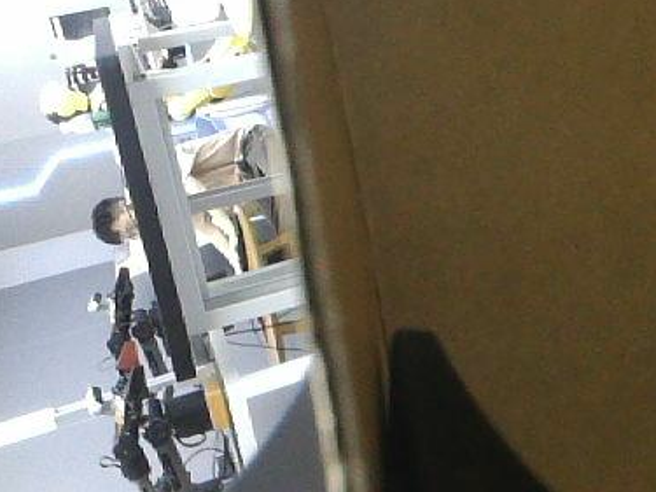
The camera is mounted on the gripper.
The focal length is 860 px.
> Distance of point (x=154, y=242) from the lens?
Roughly 78.8 inches.
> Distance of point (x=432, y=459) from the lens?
Roughly 3.4 inches.
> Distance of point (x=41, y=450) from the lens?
Roughly 148.7 inches.
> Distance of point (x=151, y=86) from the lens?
Roughly 72.7 inches.
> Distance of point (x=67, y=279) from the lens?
Roughly 206.0 inches.
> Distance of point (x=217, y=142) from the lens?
Roughly 117.3 inches.
